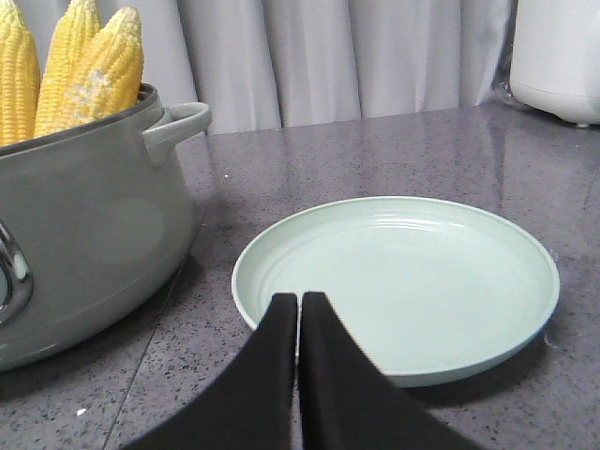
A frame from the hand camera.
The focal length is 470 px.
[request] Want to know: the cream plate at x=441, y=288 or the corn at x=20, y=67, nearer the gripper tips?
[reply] The cream plate.
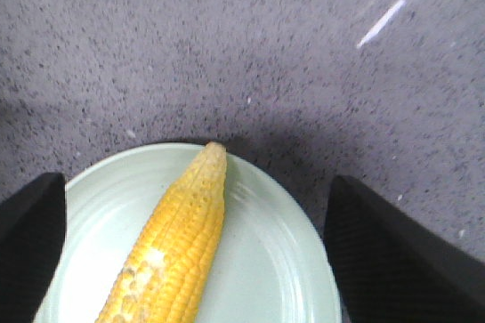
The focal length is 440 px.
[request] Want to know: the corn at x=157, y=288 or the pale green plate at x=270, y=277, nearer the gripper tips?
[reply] The corn.
